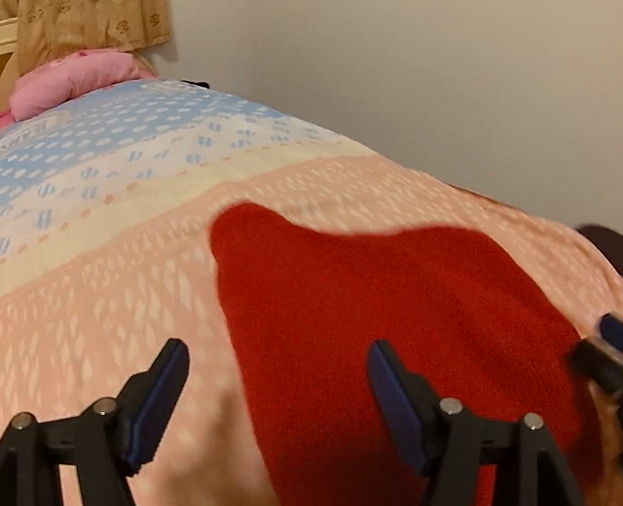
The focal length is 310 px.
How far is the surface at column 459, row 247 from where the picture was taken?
22.0 centimeters
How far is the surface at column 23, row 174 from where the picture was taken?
39.0 centimeters
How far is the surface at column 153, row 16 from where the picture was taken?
119.9 centimeters
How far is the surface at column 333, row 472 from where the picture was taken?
10.9 centimeters
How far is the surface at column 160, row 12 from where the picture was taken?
121.6 centimeters
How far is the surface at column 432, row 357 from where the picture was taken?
16.0 centimeters
